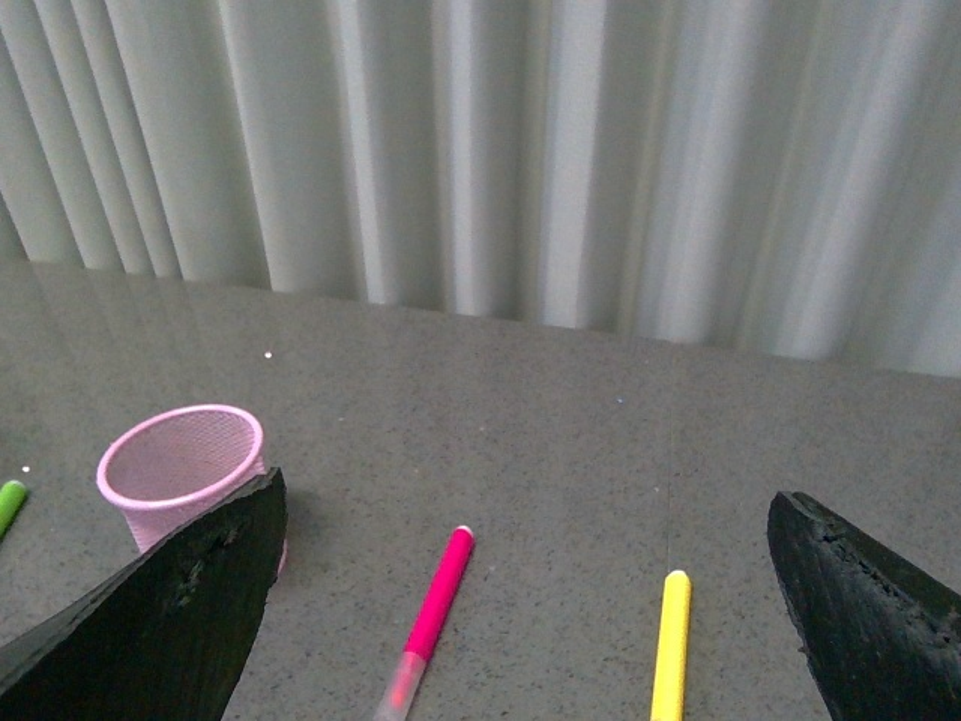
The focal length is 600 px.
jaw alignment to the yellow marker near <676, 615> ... Right by 106 millimeters, down by 230 millimeters
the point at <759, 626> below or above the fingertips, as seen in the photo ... Below
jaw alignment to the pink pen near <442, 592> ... Left by 32 millimeters, down by 229 millimeters
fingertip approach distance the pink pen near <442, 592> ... 169 millimeters
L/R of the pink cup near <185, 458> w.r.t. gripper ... Left
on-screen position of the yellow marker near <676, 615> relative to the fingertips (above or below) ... Below
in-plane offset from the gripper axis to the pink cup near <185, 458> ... Left by 200 millimeters, down by 175 millimeters
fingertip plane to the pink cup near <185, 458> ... 228 millimeters
